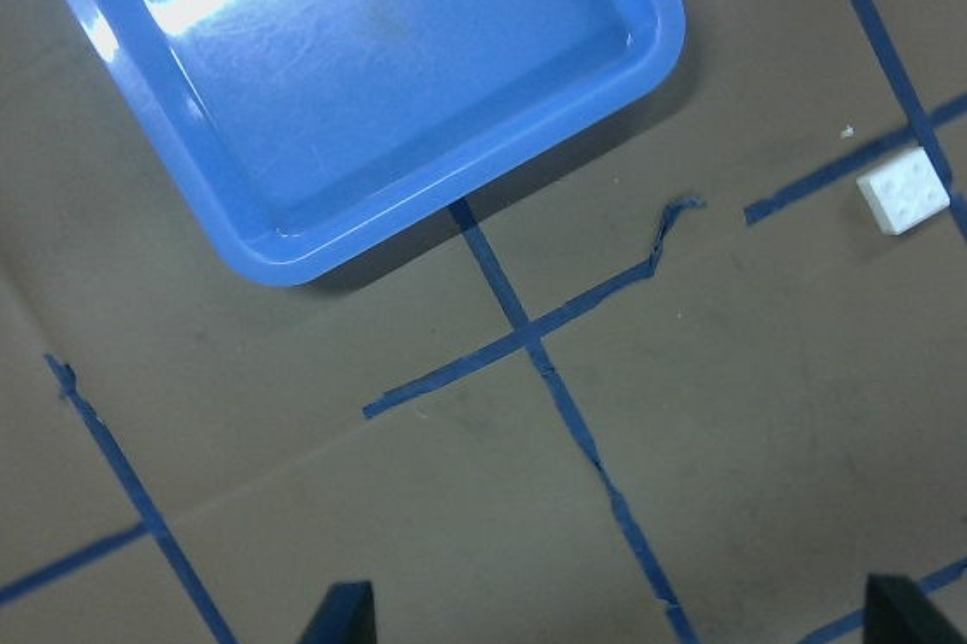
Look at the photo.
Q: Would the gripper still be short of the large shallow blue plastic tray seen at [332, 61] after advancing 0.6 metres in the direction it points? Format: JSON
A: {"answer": false}
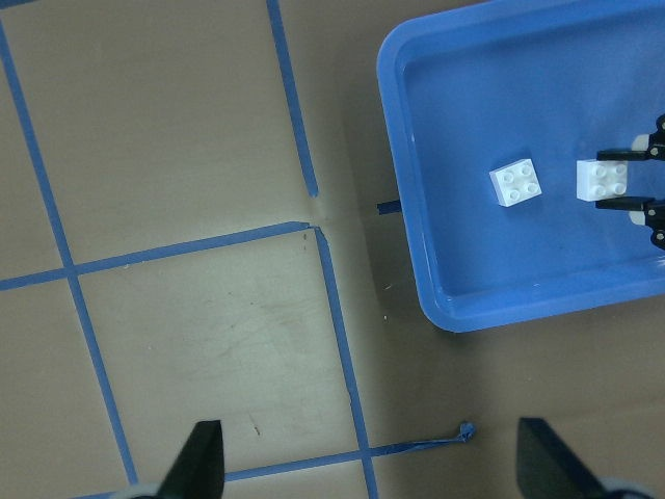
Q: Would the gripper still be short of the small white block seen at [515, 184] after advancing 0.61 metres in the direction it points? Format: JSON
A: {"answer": false}
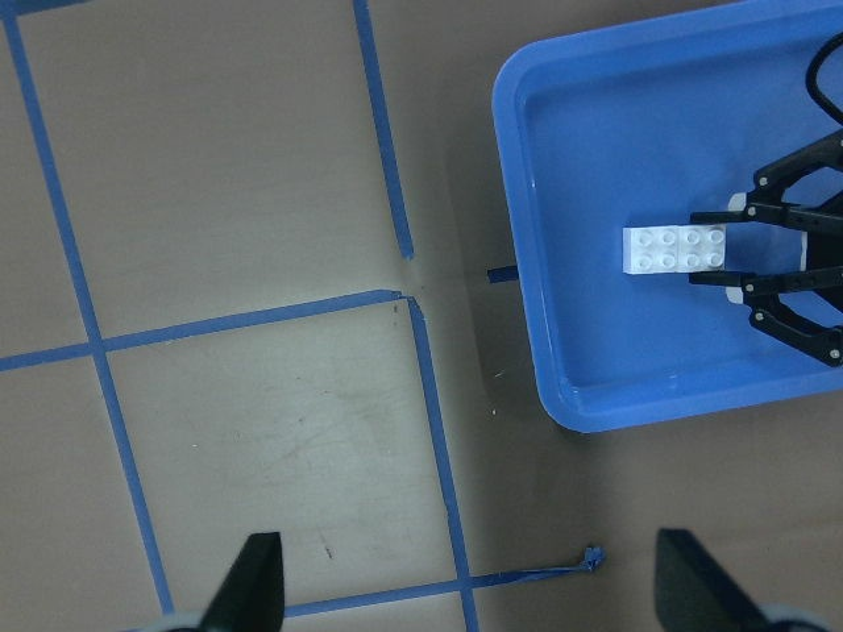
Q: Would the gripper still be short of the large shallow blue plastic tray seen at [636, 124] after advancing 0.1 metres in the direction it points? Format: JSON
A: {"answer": true}
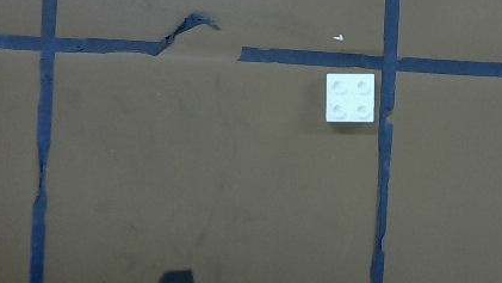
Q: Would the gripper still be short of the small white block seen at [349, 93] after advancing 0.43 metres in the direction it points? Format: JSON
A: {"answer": false}
